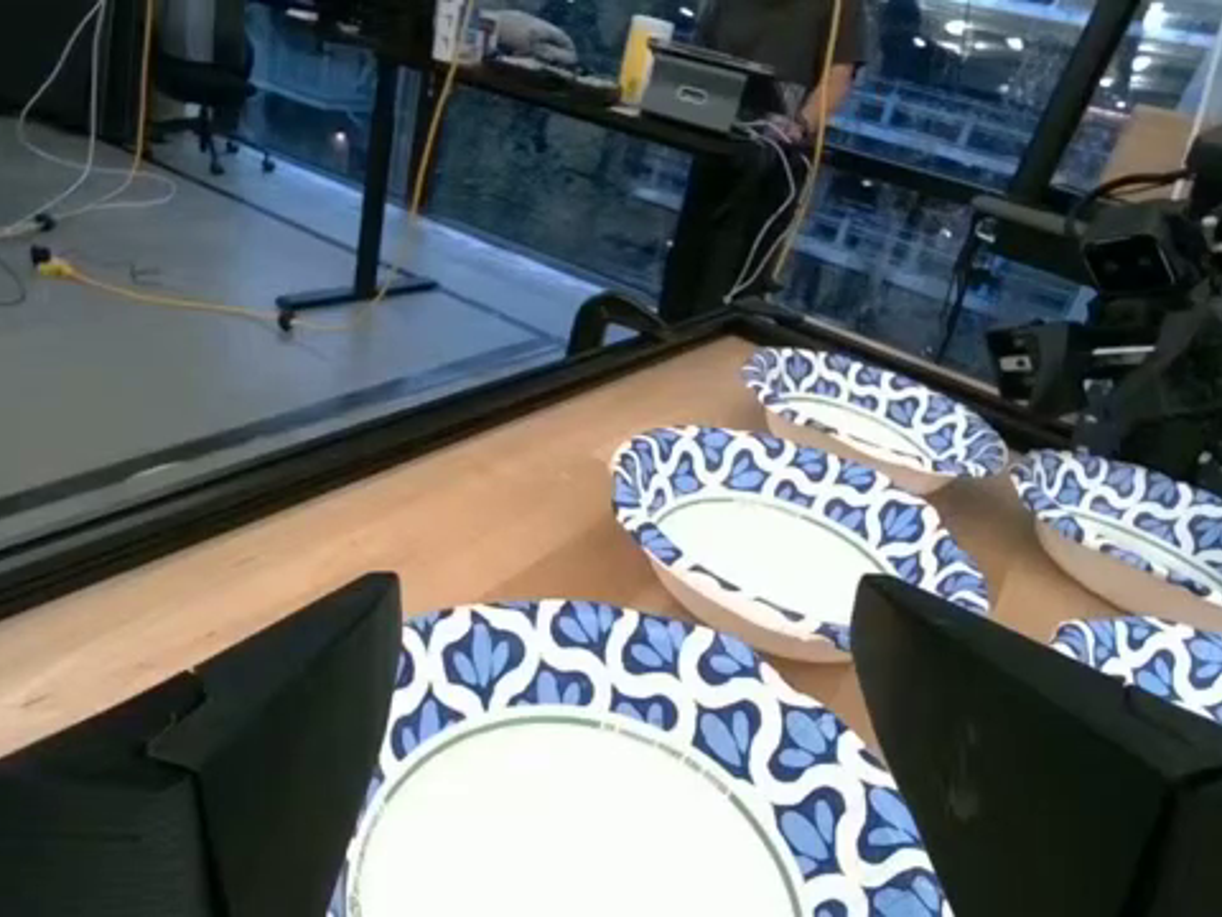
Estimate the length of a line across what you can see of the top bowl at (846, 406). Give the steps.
Physical size ≈ 17.3 cm
Edges: (745, 364), (997, 472)
Apparent size = sqrt((997 - 745)^2 + (472 - 364)^2) = 274 px
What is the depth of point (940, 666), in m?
0.086
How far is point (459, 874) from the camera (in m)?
0.235
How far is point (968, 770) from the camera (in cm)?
8.2
